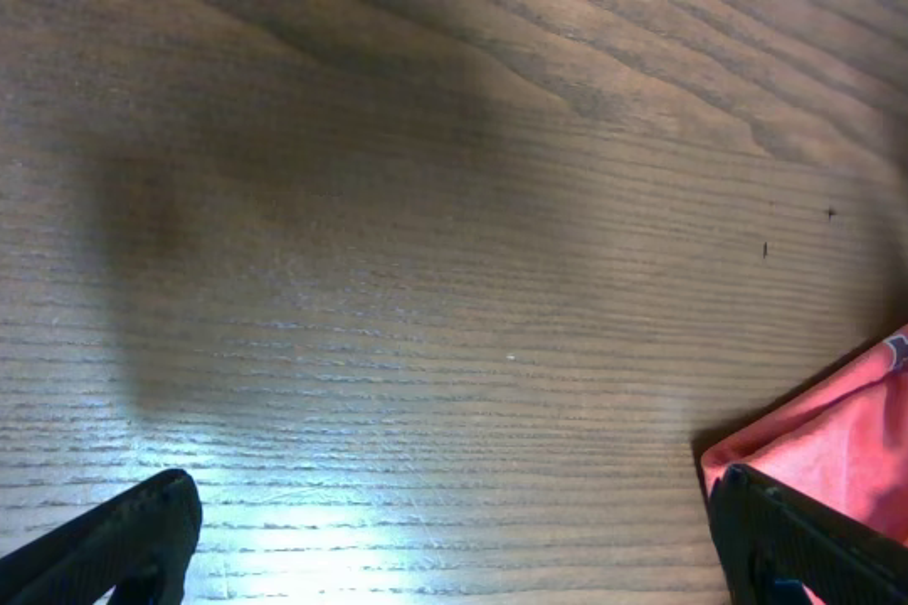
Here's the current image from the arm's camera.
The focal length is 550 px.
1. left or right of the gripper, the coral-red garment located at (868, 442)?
Hmm, right.
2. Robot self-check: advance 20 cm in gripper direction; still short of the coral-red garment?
no
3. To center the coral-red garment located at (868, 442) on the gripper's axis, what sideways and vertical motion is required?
Shift 16.8 cm to the right and 7.5 cm down.
